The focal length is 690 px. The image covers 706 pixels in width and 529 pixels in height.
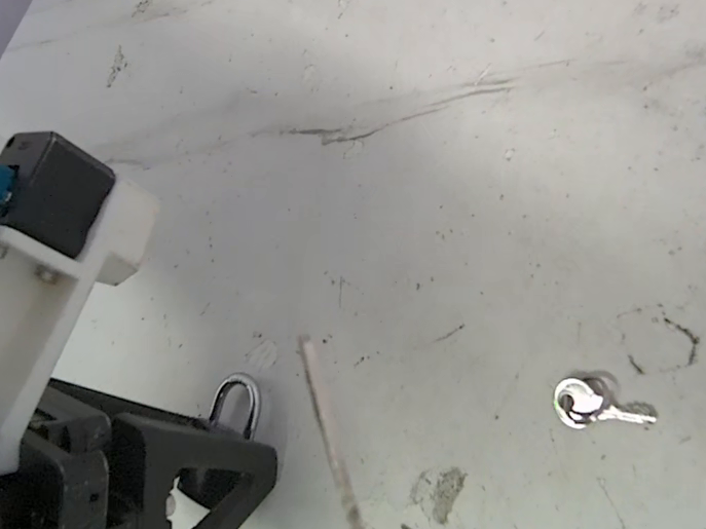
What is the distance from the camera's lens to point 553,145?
9.84 inches

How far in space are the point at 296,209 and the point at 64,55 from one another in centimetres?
28.3

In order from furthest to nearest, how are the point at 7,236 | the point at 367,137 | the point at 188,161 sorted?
1. the point at 188,161
2. the point at 367,137
3. the point at 7,236

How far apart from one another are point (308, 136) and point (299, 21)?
67 millimetres

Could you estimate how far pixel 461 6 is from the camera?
0.954 ft

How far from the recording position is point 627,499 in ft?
0.688

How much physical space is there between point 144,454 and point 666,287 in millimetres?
167

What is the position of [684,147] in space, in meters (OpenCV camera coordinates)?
(0.109, -0.037, 0.221)

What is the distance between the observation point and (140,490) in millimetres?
215

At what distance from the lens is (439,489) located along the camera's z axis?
0.807 ft

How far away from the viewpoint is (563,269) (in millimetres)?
237

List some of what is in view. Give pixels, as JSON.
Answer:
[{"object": "key", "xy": [346, 470]}]

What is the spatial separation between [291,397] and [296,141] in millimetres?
113

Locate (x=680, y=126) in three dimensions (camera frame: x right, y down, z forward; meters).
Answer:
(0.109, -0.044, 0.223)

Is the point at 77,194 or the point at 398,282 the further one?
the point at 398,282

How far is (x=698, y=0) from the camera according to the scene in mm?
229

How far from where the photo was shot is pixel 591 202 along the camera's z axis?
23.6 cm

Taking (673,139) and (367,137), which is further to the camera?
(367,137)
